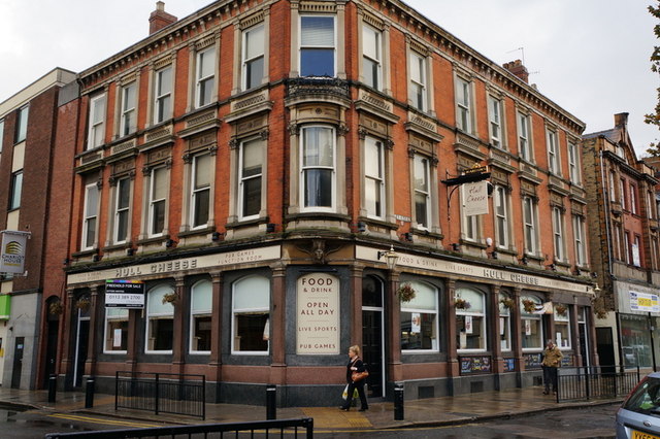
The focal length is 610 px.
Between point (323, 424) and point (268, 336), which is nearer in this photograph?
point (323, 424)

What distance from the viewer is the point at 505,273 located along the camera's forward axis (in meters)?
24.7

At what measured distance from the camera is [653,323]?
37.3 meters

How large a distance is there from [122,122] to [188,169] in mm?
5391

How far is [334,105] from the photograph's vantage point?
61.1ft

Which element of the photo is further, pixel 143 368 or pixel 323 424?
pixel 143 368

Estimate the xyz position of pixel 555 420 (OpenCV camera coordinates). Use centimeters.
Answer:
(573, 512, 1541)

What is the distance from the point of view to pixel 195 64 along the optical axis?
22.5 metres

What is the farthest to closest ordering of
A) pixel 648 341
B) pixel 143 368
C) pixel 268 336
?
pixel 648 341, pixel 143 368, pixel 268 336

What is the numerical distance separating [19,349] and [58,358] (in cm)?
359

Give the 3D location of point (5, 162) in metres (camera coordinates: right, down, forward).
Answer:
(-16.77, -2.96, 31.36)

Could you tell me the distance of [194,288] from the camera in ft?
69.3

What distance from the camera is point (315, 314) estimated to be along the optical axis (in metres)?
17.9

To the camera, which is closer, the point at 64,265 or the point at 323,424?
the point at 323,424

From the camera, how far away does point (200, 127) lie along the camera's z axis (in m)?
21.3

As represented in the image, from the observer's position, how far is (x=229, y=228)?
19750mm

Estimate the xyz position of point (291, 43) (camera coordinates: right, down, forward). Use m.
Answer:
(-1.23, -5.58, 19.27)

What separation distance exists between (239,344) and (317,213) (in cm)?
501

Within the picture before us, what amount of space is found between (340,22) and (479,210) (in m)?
8.07

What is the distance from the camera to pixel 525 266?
26.0m

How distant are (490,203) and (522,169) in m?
3.38

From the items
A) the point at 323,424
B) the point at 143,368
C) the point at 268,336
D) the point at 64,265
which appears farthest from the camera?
the point at 64,265

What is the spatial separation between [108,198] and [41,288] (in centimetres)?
584
